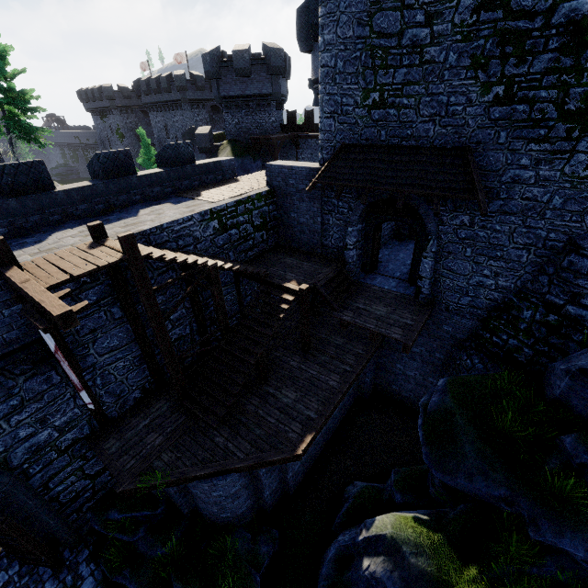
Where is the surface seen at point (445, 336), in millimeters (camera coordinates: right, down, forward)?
(6197, 1752, 12055)

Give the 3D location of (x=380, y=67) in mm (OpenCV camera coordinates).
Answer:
(2743, -7155, 9289)

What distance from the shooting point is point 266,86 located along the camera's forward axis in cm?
2578

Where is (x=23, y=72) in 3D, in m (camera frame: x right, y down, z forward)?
(-19.70, -16.16, 21.41)

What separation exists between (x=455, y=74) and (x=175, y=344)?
12855mm

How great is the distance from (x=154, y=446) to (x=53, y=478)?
3289 mm

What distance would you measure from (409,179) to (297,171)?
4.95 m

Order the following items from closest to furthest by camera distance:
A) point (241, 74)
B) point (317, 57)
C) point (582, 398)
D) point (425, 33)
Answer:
point (582, 398) → point (425, 33) → point (317, 57) → point (241, 74)

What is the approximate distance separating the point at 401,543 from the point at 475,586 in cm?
174

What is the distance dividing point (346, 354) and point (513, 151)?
8868 millimetres

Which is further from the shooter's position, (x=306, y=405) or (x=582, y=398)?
(x=306, y=405)

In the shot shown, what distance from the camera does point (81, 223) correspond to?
10.3 meters

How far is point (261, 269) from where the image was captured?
12172 mm

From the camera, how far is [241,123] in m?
27.9

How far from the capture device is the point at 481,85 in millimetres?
8102

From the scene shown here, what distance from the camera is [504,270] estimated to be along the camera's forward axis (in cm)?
980

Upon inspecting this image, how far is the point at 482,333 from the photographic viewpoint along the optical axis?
35.7ft

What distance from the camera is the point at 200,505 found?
9.78m

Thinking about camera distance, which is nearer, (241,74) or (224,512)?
(224,512)

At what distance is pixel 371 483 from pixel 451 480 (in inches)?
147

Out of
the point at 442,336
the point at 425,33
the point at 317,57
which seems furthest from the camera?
the point at 317,57

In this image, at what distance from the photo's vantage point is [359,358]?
12438 millimetres
